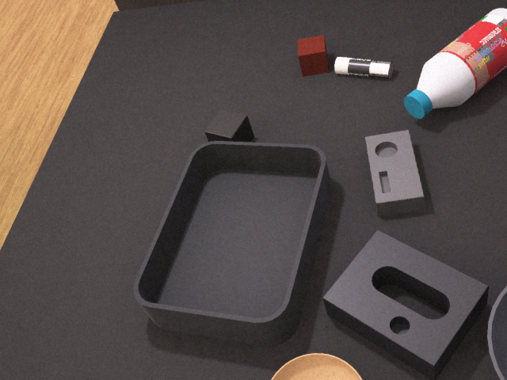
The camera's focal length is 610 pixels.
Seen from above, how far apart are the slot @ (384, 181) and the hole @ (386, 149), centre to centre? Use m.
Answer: 0.045 metres
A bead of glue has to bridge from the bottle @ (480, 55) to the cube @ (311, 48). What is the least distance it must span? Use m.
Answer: 0.128 metres
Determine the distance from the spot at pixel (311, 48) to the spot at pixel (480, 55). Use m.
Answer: 0.209 metres
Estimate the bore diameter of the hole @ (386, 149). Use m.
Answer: 0.024 metres
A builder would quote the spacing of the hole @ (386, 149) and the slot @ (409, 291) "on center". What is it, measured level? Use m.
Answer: 0.181 metres
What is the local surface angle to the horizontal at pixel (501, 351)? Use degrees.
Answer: 53°
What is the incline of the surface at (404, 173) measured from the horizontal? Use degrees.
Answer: 0°
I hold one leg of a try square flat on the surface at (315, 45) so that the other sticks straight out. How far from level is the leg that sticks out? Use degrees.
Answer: 90°
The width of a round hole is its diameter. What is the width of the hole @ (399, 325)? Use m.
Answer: 0.017 metres
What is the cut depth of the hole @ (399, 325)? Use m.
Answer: 0.013 metres
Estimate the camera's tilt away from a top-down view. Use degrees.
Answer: 42°
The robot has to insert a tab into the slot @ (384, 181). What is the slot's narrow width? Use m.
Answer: 0.009 metres
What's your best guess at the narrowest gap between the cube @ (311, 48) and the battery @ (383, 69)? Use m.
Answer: 0.010 metres
